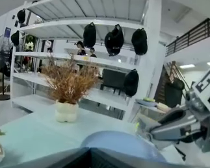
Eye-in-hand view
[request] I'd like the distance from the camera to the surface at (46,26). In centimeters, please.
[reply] Approximately 116.2 cm
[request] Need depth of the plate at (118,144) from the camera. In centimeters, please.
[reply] Approximately 28.5 cm
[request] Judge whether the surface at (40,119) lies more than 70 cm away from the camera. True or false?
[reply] False
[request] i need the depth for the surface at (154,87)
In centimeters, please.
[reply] Approximately 336.7 cm
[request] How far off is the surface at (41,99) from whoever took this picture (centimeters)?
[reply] Approximately 169.1 cm
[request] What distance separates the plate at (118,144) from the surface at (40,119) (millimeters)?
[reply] Approximately 301 mm
